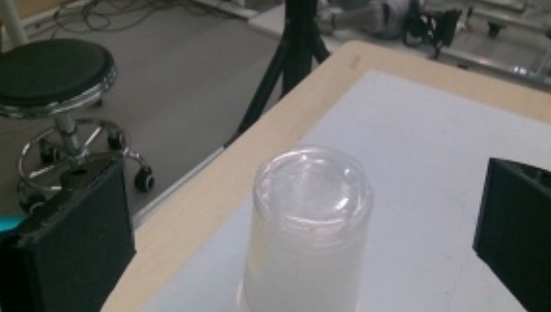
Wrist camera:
please estimate depth for the point at 459,228
=> ~396 millimetres
The point at 116,218 closer than 40 millimetres to the lens?
=> no
What's the distance to the point at 341,276 from the camera position?
=> ~177 millimetres
does the camera sit more than 2800 millimetres from the point at 236,128
=> no
